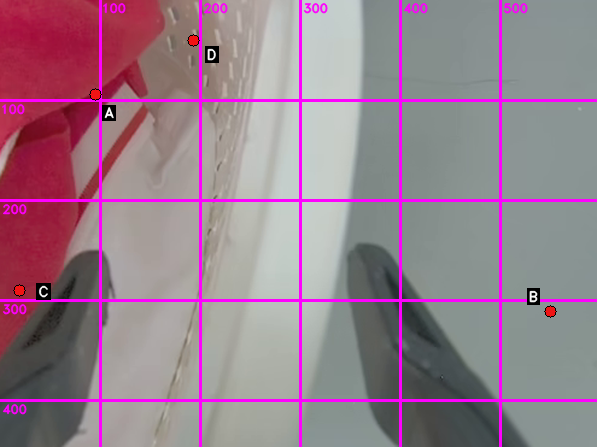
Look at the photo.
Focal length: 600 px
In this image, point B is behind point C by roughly 8.0 cm.
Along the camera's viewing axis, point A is 17.4 cm out.
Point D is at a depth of 18.3 cm.
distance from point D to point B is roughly 16.8 cm
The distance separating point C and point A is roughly 6.3 cm.
